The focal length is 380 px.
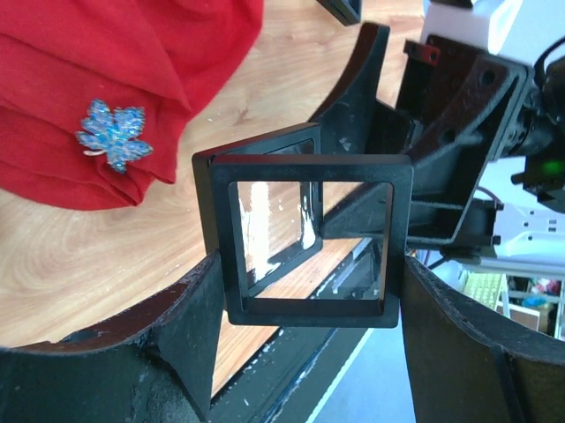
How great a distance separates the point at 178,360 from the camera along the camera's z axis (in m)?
0.087

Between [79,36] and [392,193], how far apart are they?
0.185 metres

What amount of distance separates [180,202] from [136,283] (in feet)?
0.217

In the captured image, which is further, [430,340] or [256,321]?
[256,321]

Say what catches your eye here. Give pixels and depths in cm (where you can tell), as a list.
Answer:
- clear window [307, 238]
- bright red hooded cloth garment [70, 53]: 20.3 cm
- wooden table [18, 264]: 22.1 cm
- glittery blue-silver leaf-shaped brooch [114, 134]: 23.6 cm

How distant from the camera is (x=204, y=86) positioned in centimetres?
28.9

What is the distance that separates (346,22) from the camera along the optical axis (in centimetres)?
46.0

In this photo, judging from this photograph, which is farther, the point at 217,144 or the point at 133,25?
the point at 217,144

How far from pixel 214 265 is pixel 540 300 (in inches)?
211.49

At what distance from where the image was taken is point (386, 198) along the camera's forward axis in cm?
12.9

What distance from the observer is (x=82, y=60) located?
20.8 centimetres

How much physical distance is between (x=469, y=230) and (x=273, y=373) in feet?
1.039

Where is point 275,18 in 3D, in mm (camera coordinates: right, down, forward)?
(-6, -187, 371)

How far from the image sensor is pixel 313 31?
418mm

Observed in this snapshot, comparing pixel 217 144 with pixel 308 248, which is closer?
pixel 308 248

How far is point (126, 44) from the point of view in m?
0.226

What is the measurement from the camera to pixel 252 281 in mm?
145

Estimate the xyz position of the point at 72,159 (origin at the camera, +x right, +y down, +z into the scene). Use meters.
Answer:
(-0.120, -0.030, 0.231)
